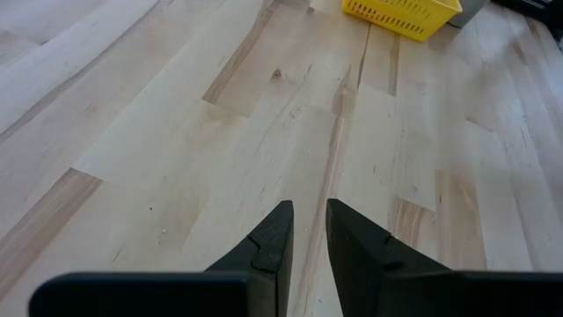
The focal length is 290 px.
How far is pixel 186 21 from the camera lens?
0.29m

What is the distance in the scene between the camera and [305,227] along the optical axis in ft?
0.66

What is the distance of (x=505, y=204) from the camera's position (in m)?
0.27

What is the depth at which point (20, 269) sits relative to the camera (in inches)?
5.74

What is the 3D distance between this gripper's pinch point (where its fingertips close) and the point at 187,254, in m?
0.10

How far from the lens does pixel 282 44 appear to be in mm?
309

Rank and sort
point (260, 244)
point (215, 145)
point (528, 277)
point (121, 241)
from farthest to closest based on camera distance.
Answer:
1. point (215, 145)
2. point (121, 241)
3. point (260, 244)
4. point (528, 277)

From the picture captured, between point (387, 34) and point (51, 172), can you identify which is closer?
point (51, 172)

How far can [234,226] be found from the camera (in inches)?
7.38

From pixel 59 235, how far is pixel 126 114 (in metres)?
0.09

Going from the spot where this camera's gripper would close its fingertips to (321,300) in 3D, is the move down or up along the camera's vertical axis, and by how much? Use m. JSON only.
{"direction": "down", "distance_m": 0.067}

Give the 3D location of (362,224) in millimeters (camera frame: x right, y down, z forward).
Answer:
(23, 18, 81)

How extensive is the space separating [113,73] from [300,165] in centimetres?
16.8

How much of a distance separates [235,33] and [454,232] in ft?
0.92

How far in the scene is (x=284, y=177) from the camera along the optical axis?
0.22 metres

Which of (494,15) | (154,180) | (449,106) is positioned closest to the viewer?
(154,180)

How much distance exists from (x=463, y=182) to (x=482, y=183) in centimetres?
2.5

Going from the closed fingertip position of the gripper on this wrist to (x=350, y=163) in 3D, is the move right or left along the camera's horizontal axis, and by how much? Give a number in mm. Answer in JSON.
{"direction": "right", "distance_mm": 47}

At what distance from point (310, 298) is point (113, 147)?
16.5 cm

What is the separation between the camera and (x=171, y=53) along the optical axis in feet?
0.85

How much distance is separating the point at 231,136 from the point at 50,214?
0.12 m

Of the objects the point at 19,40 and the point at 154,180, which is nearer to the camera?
the point at 154,180

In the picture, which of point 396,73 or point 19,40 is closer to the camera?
point 19,40

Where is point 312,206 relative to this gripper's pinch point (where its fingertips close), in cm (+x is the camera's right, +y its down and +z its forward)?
(1.1, 1.4, 10.1)

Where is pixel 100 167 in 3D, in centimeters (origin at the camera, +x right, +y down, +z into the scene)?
(-12.0, 0.4, 18.5)

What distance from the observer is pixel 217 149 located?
0.708 ft

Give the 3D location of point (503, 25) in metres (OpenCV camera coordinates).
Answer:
(0.403, -0.248, 0.516)
